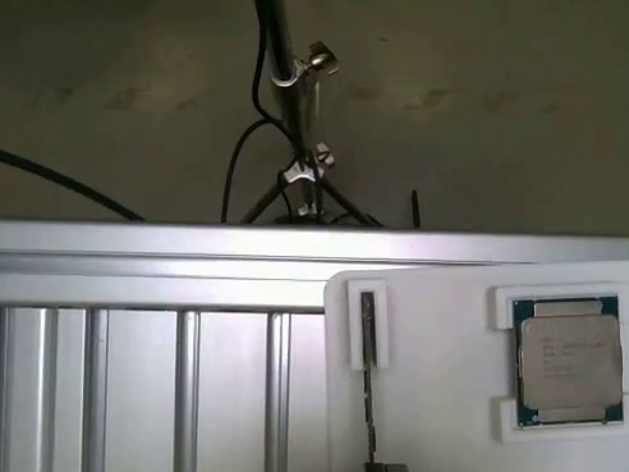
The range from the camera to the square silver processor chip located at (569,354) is 20.6 cm.
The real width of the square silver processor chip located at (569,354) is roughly 4.3 cm.
